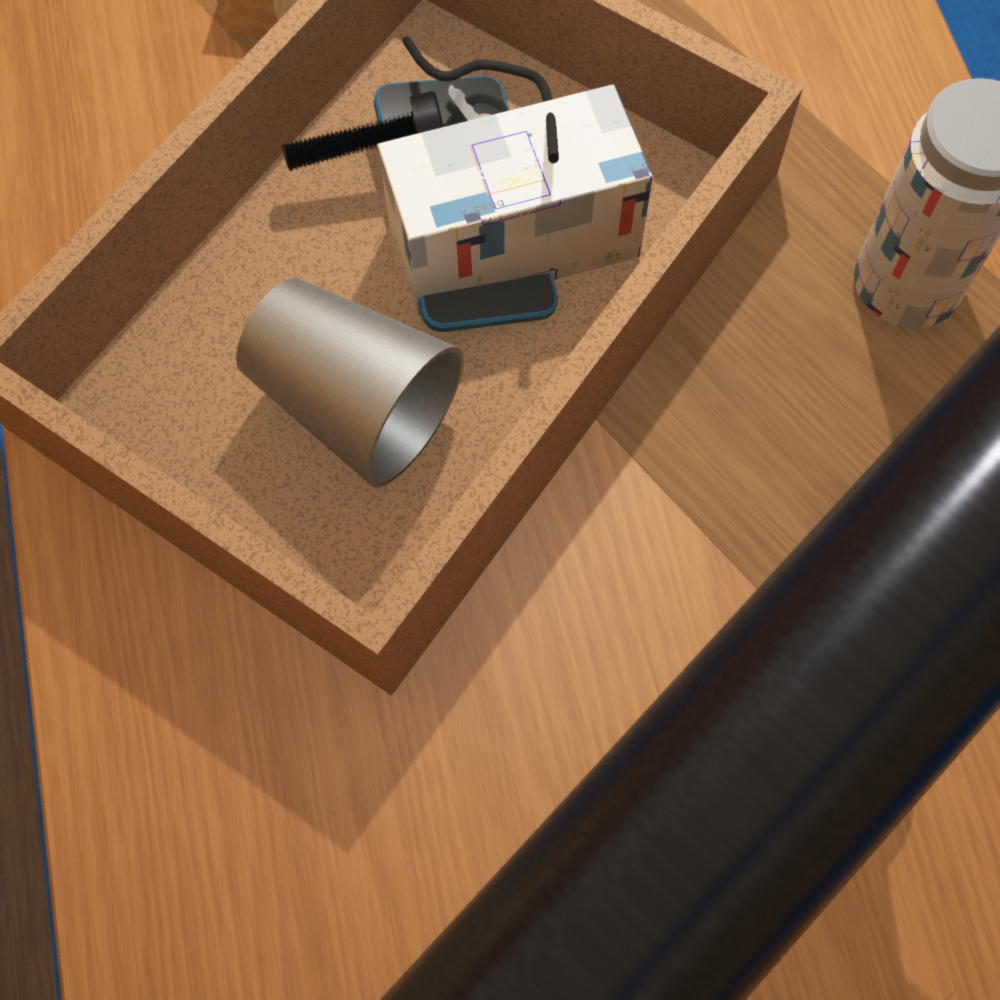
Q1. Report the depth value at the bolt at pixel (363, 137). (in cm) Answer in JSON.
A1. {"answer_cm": 74.4}

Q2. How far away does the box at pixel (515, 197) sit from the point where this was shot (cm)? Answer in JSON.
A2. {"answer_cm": 68.6}

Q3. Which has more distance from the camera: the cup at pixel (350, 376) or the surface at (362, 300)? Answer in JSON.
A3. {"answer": "surface at (362, 300)"}

